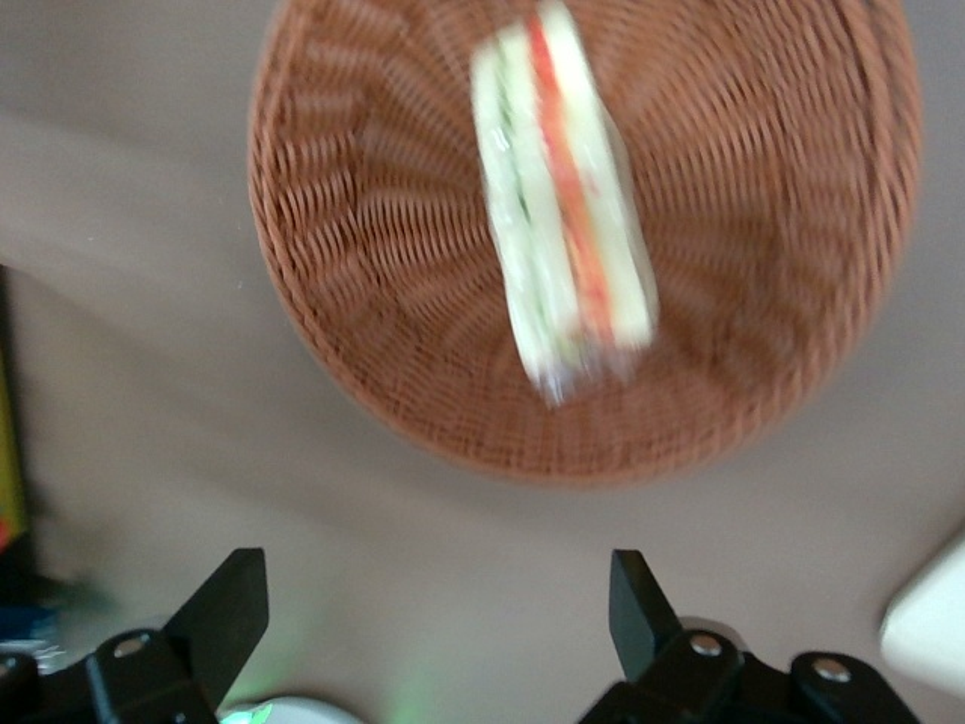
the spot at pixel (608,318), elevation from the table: 119 mm
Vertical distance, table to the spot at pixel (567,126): 76 mm
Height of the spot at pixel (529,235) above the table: 99 mm
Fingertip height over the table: 201 mm
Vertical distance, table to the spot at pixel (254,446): 0 mm
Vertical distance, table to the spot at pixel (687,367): 16 mm
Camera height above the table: 316 mm
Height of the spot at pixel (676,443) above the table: 41 mm
